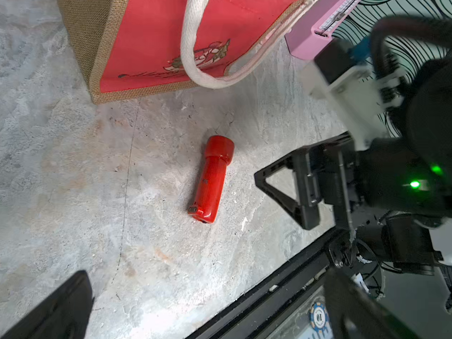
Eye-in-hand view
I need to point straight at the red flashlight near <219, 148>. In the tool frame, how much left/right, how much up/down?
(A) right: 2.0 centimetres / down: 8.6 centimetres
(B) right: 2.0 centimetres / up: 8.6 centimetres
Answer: (A)
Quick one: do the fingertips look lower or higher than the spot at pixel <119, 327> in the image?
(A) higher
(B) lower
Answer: (A)
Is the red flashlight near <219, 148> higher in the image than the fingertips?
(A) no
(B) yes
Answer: (B)
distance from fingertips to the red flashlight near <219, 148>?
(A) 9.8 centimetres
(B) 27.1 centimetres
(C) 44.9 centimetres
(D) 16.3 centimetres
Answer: (B)
